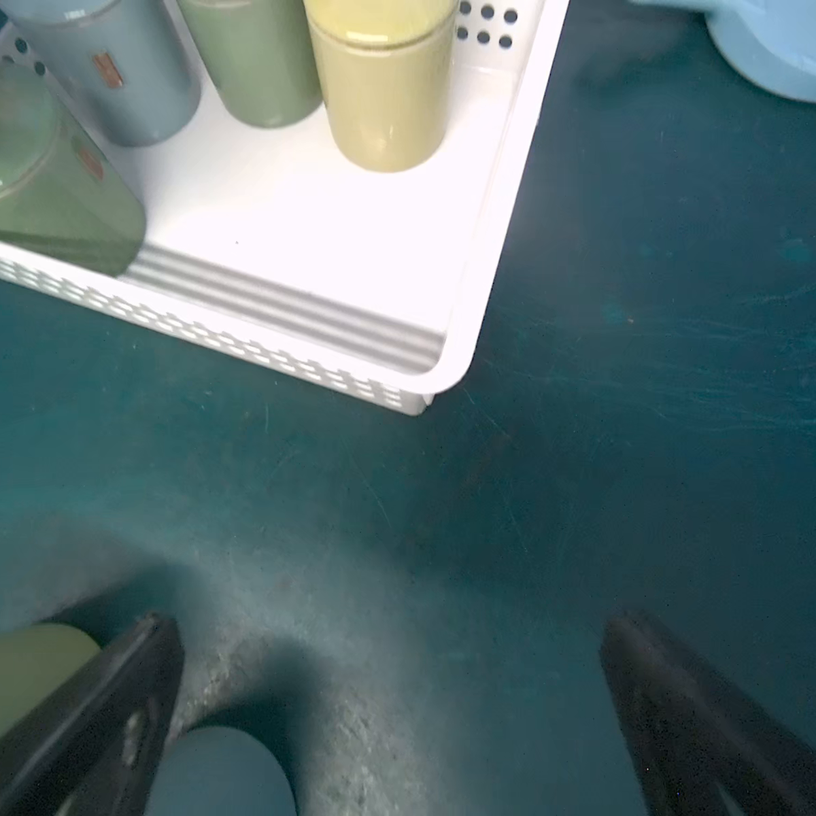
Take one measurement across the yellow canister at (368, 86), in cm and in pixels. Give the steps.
Actual span ≈ 7.3 cm
Edge pixels: (321, 86), (449, 86)
Span in pixels = 449 - 321 = 128 px
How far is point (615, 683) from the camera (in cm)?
9.4
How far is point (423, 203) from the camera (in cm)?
29.9
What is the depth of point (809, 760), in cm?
5.8
